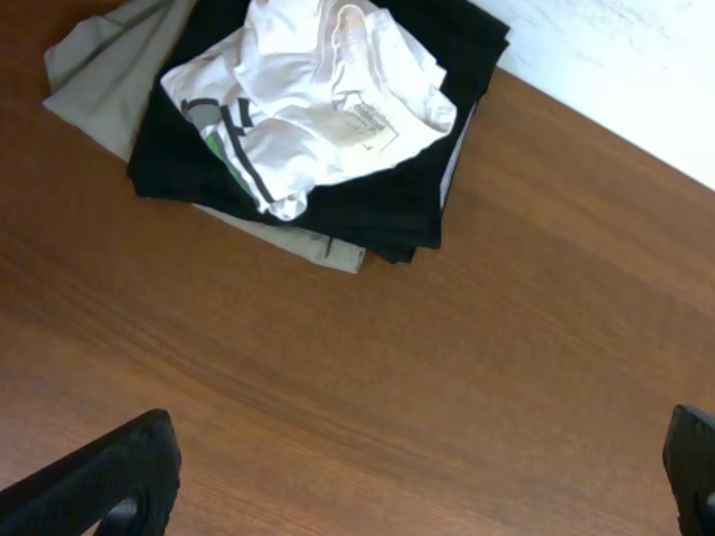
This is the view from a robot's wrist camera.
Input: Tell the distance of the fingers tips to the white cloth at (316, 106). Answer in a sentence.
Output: The gap between the jaw tips and the white cloth at (316, 106) is about 365 mm.
